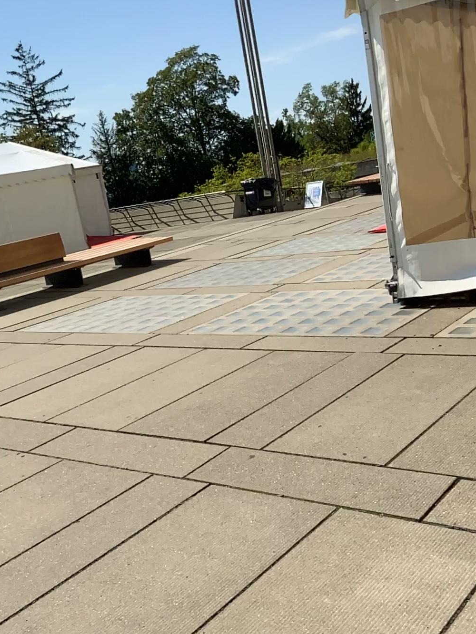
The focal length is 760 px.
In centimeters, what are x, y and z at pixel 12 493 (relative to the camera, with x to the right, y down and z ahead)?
(-118, 93, 397)

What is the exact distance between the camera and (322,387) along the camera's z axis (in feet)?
15.8

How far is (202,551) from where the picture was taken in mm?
3043

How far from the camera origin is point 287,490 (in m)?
3.46

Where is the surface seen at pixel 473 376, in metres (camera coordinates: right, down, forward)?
(1.42, 0.36, 4.52)

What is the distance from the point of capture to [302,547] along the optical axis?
2.94 metres

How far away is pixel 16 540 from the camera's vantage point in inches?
135

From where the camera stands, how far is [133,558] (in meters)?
3.08

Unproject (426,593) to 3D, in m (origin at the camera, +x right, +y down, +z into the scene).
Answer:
(0.64, 0.94, 2.49)

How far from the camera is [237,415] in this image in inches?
181

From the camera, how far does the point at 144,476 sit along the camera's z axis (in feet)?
12.9

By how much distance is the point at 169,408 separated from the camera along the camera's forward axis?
4.97 metres
